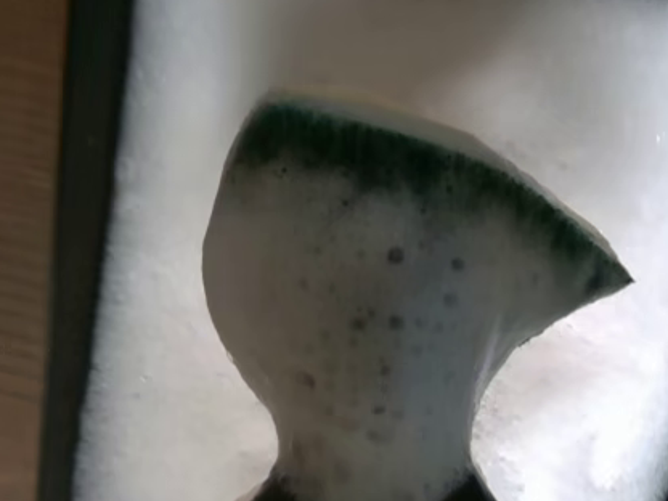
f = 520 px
Operator: Can you measure pixel 379,10 to pixel 508,90, in metres?
Robot: approx. 0.038 m
Operator: Can you measure the sudsy green sponge at 387,273 to pixel 309,256, in metres?
Robot: approx. 0.010 m
Operator: Can you measure pixel 649,439 to pixel 460,196, in metres?
Robot: approx. 0.133 m
Operator: Can you measure pixel 251,429 to pixel 252,281, in metres?
Robot: approx. 0.102 m
Operator: Judging by depth only, is pixel 460,196 nearer to the viewer than pixel 508,90?
Robot: yep
